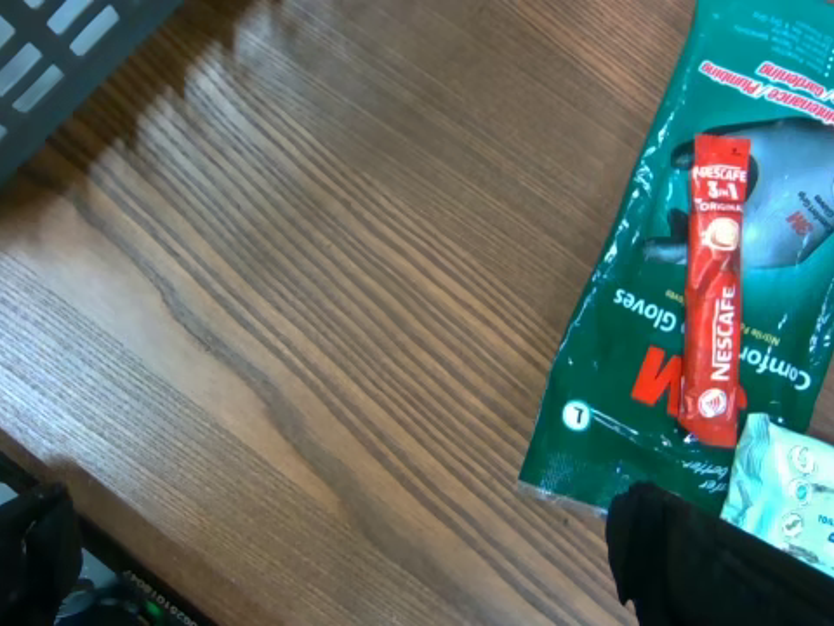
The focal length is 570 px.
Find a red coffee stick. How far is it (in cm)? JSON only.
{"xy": [720, 174], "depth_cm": 28.2}
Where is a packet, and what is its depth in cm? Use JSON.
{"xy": [786, 80], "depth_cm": 28.6}
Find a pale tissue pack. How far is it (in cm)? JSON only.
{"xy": [815, 498], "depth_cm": 26.6}
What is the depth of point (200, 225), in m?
0.301
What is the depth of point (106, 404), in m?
0.297
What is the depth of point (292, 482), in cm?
29.6
